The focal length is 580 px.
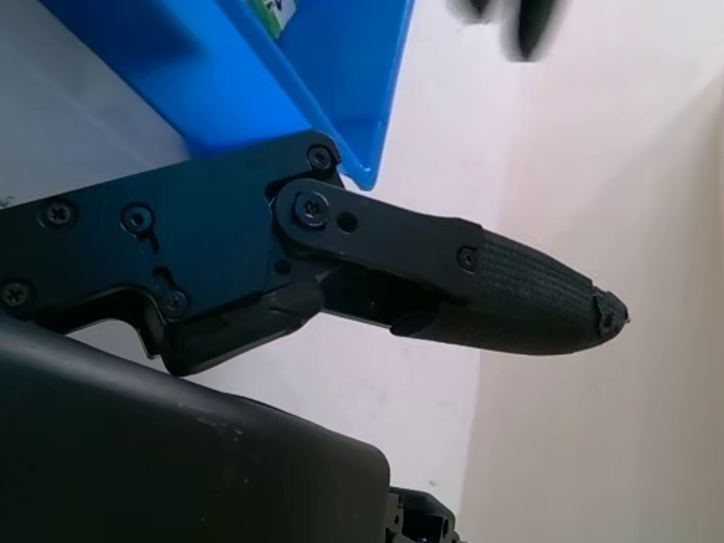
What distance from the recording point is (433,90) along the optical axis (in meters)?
0.501

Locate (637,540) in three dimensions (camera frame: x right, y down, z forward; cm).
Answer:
(25.1, 24.5, 51.4)

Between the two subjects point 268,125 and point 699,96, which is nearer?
point 268,125

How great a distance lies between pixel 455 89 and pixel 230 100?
0.373 metres

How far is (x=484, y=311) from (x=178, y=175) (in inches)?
1.94

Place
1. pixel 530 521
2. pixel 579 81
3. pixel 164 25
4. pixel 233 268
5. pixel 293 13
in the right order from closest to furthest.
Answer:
pixel 233 268
pixel 164 25
pixel 293 13
pixel 530 521
pixel 579 81

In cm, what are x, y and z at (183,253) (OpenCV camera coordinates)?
(-2.4, -0.2, 7.8)

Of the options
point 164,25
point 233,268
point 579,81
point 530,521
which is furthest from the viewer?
point 579,81

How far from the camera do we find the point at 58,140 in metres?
0.202

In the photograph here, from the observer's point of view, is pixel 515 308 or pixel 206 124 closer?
pixel 515 308

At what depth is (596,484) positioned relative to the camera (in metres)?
0.542

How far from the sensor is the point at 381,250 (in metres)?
0.086

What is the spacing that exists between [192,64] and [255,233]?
0.463ft

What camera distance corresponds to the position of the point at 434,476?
0.507m

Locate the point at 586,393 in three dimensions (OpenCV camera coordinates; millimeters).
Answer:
(226, 123, 580)

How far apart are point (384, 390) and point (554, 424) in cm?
24.3

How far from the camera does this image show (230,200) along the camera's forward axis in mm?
82

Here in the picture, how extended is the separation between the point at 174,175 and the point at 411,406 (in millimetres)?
402

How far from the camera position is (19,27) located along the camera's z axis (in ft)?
0.626

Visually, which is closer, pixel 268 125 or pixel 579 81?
pixel 268 125

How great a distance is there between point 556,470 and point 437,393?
0.520 feet

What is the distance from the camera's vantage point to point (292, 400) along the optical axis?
321mm

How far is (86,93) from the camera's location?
0.695 feet
